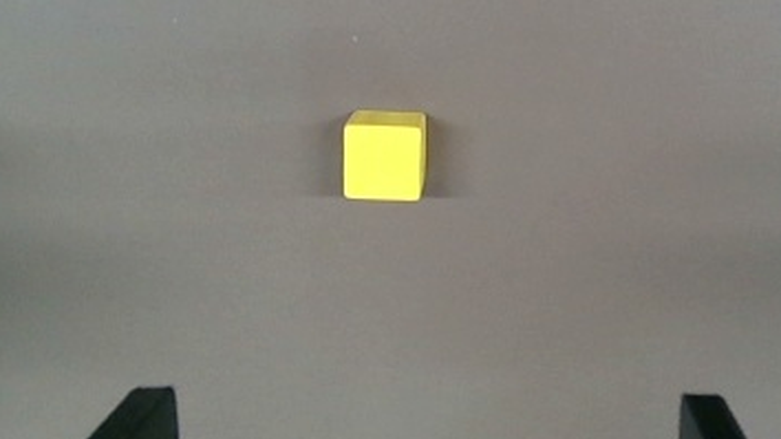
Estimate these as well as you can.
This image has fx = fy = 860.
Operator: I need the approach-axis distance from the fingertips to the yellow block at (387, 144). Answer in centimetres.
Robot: 38.2 cm more.
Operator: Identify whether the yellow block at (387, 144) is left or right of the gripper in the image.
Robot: Left, judging by the image.
